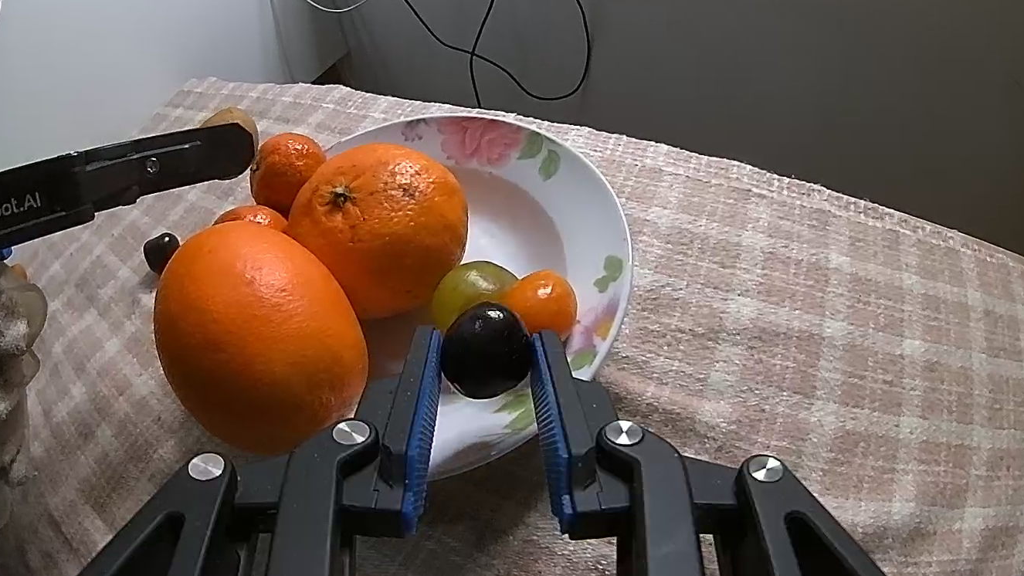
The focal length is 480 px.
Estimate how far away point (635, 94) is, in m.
0.537
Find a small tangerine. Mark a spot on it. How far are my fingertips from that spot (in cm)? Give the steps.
Where the fingertips would meet: at (484, 353), depth ~ 12.9 cm
Small tangerine: at (544, 303), depth ~ 14.7 cm
Forward = object depth - fingertip depth = 14.7 - 12.9 = 1.8 cm
Right of the fingertips ~ 1.9 cm
Down from the fingertips ~ -1.1 cm
Distance = sqrt(forward**2 + right**2 + down**2) = sqrt(1.8**2 + 1.9**2 + (-1.1)**2) = 2.8 cm
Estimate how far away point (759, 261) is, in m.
0.190
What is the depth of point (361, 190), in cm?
16.5
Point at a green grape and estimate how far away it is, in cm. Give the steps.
Location: (470, 287)
Edge pixels: (428, 311), (503, 267)
Apparent span = sqrt((503 - 428)**2 + (311 - 267)**2) = 87 px
True span ~ 3.2 cm
Depth = focal length * true span / apparent span = 480 * 3.2 / 87 = 17.7 cm
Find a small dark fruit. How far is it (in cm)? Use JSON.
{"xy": [159, 250], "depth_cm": 23.9}
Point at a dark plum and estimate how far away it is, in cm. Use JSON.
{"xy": [486, 360], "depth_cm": 11.5}
